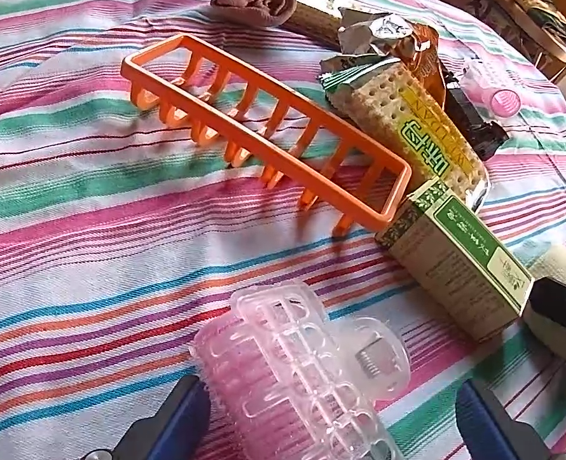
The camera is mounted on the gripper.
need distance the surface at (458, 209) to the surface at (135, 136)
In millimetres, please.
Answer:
around 147 mm
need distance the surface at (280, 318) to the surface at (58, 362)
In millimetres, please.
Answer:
around 72 mm
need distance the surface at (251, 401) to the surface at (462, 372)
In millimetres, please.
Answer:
around 100 mm
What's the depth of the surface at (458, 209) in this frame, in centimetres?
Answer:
around 16.1 cm
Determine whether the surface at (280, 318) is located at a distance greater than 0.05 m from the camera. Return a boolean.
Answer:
true
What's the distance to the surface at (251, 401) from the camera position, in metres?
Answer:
around 0.097 m
